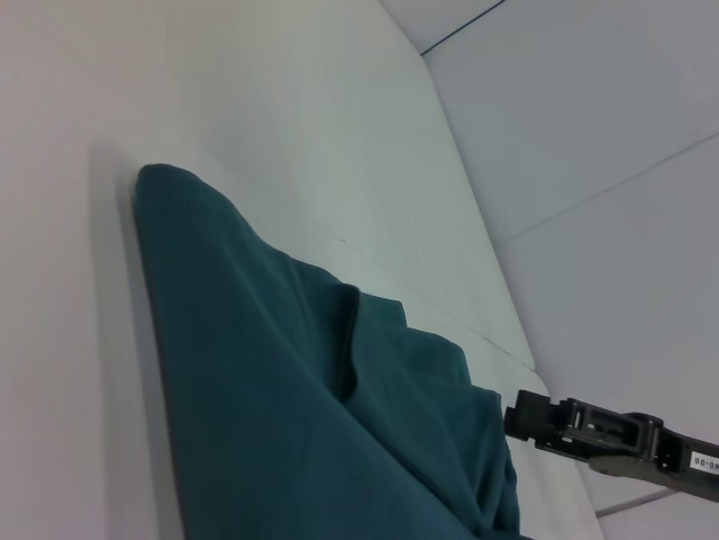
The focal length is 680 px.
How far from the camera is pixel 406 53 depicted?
1035 mm

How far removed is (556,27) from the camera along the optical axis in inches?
39.89

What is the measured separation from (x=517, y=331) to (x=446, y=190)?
20.2 centimetres

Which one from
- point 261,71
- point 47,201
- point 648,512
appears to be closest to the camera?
point 47,201

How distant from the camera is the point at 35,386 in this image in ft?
0.76

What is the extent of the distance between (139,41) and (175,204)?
137 millimetres

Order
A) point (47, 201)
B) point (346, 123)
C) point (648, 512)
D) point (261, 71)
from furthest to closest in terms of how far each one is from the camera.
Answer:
point (648, 512) > point (346, 123) > point (261, 71) > point (47, 201)

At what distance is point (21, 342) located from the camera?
236 mm

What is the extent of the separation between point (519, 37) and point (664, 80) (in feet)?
0.78

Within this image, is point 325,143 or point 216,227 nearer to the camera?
point 216,227

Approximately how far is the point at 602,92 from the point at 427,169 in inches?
11.52

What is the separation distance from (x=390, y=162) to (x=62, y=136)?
0.45 meters

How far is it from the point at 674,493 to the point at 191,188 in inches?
26.70

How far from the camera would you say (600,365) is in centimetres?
84.6

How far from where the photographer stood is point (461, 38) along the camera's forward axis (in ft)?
3.63

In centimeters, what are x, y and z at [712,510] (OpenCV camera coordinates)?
(38.5, 25.2, 73.7)

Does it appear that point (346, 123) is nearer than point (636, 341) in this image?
Yes

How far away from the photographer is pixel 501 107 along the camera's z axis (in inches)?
40.72

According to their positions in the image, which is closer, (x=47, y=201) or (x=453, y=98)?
(x=47, y=201)

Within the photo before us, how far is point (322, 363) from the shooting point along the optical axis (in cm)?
35.9

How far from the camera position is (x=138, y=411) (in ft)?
0.88

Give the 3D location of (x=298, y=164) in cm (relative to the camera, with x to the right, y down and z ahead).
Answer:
(-4.0, -8.2, 50.9)

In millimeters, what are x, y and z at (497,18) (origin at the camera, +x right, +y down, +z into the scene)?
(226, -400, 1078)
